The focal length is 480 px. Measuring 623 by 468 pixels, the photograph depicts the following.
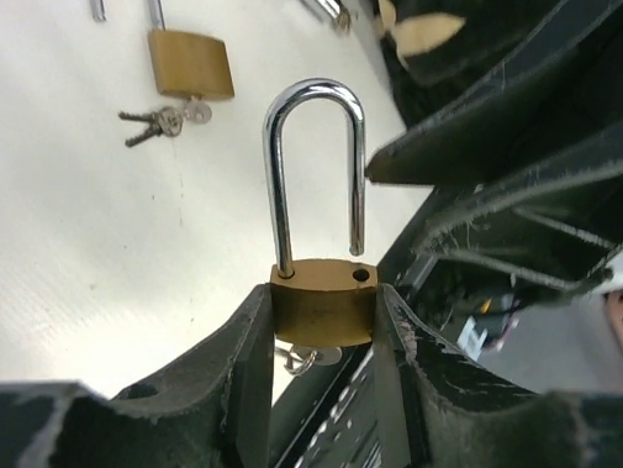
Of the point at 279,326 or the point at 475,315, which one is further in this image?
the point at 475,315

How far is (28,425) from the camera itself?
34 mm

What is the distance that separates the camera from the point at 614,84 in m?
0.18

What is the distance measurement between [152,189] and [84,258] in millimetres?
63

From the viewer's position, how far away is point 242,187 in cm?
37.3

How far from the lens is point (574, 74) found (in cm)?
18.2

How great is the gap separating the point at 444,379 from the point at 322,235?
1.124 ft

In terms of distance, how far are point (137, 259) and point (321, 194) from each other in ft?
0.56

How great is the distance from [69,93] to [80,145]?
1.31 inches

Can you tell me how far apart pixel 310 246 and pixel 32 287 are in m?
0.20

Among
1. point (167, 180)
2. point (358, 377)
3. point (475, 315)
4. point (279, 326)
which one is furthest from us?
point (475, 315)

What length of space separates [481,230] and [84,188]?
24.3 cm

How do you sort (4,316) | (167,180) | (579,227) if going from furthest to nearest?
1. (167,180)
2. (4,316)
3. (579,227)

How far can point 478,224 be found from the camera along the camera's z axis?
15.4cm

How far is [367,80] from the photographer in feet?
1.61

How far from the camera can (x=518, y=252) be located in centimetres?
17.8

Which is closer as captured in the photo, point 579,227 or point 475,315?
point 579,227

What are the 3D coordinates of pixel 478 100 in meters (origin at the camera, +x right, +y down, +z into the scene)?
(0.062, -0.049, 0.175)

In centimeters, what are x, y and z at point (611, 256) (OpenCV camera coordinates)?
(11.3, 0.8, 17.5)

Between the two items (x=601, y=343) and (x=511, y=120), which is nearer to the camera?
(x=511, y=120)

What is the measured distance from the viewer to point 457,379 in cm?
7.7

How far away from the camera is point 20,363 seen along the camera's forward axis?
0.26 m

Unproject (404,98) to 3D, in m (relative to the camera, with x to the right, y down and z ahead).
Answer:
(0.099, -0.145, 0.509)
